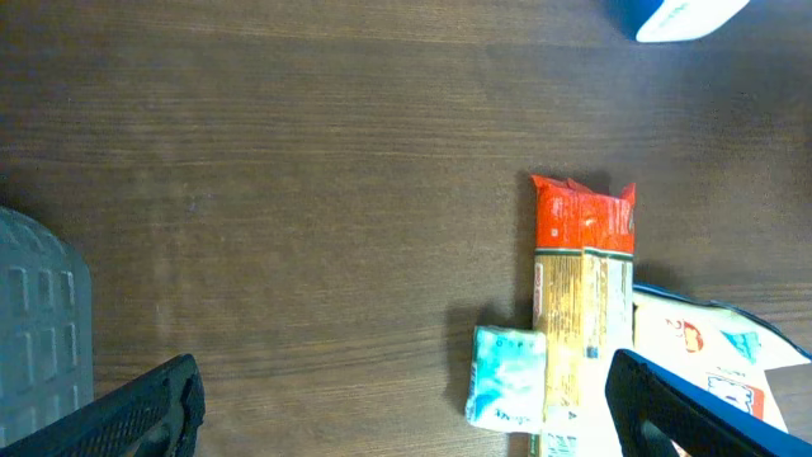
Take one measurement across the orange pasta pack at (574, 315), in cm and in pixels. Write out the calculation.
Real size ~ 7.7 cm
Edge pixels: (533, 315), (631, 316)
Size in pixels = sqrt((631 - 533)**2 + (316 - 315)**2) = 98 px
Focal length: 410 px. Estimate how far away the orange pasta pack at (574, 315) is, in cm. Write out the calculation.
Distance from the camera = focal length * real size / size in pixels = 410 * 7.7 / 98 = 32.2 cm
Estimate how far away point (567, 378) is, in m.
0.32
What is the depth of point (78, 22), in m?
0.31
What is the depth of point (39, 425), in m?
0.21
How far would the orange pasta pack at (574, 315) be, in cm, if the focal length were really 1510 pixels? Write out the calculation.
Distance from the camera = focal length * real size / size in pixels = 1510 * 7.7 / 98 = 118.6 cm
